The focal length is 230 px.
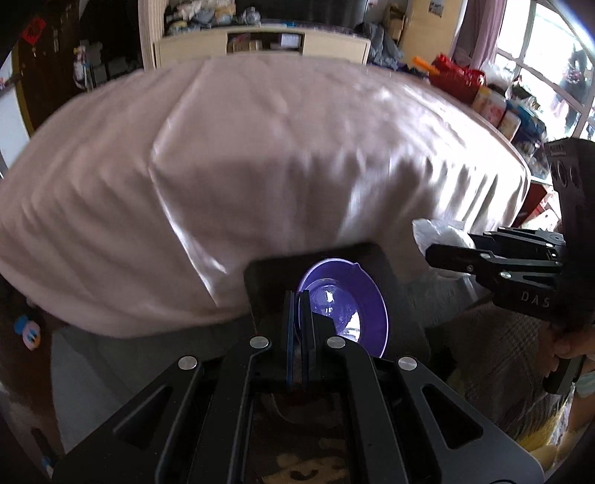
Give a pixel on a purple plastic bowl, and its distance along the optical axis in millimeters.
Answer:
[346, 305], 155 millimeters

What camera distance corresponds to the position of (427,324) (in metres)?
0.482

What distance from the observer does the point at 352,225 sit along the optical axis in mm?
249

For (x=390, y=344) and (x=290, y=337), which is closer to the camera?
(x=290, y=337)

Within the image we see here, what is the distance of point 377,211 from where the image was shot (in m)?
0.235

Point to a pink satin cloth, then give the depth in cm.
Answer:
(242, 149), 15.2 cm

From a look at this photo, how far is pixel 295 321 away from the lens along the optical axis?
0.098 m

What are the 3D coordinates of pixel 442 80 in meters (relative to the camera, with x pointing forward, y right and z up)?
(0.440, 0.416, 0.457)

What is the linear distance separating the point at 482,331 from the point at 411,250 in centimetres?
17.5

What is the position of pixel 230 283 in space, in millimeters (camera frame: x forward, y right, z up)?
(273, -84, -54)

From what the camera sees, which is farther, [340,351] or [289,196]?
[289,196]

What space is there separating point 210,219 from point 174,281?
0.100m

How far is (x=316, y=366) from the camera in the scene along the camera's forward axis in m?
0.069

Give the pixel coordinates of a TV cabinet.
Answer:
(260, 41)

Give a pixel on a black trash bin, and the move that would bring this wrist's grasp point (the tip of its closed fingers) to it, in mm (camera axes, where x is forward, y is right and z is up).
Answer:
[372, 257], offset (166, 100, 11)

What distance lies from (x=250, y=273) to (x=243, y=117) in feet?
0.551

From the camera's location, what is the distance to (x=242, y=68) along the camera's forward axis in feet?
1.031

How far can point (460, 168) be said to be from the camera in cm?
20.3

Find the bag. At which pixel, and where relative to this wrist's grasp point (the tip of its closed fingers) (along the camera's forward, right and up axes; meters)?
(439,235), offset (0.019, 0.107, 0.038)

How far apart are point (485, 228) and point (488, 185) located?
0.338ft

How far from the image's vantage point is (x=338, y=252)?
0.297 m

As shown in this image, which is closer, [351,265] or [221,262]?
[351,265]
